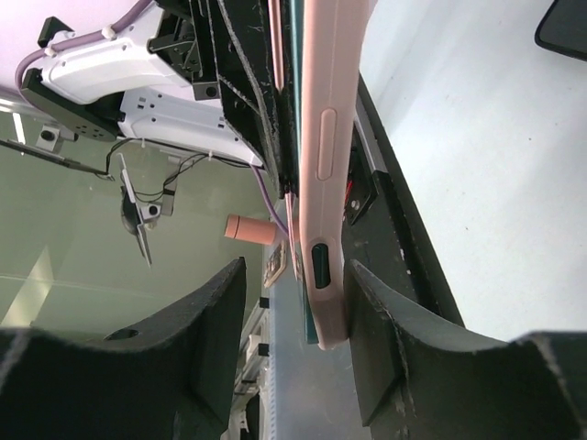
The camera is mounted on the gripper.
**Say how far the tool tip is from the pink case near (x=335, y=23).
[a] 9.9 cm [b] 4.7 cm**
a

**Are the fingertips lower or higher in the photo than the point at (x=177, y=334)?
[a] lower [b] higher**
b

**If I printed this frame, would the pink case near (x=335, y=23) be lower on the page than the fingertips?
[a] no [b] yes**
a

